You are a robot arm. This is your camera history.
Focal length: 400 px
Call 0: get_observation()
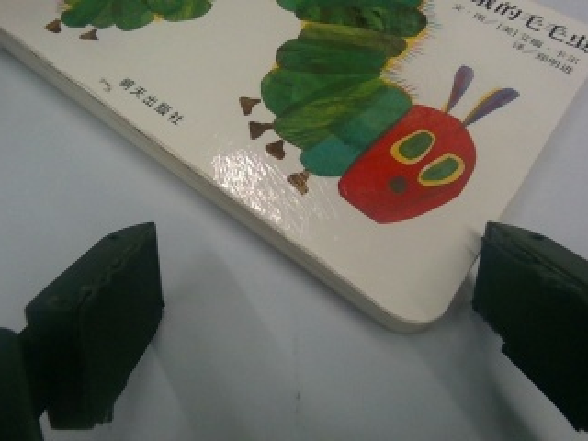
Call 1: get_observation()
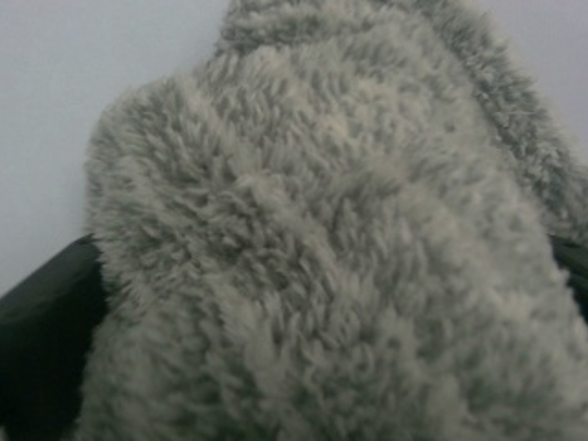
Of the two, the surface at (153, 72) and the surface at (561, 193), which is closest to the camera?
The surface at (561, 193).
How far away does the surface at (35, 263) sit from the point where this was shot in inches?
4 inches.
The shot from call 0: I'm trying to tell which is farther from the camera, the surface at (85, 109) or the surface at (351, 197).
The surface at (85, 109).
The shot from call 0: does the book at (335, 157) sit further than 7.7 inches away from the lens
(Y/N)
N.
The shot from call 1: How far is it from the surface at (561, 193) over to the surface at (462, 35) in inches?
2 inches.
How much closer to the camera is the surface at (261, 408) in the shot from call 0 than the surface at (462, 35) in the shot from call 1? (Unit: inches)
1 inch.
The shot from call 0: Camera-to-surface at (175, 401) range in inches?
4 inches.
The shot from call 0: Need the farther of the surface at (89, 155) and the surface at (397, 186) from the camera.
The surface at (89, 155).
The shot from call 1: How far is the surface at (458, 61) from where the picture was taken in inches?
5 inches.
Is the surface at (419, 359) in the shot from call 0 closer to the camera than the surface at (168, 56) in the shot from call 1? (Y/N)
Y.
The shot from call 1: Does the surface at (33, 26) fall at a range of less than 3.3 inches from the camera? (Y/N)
N.
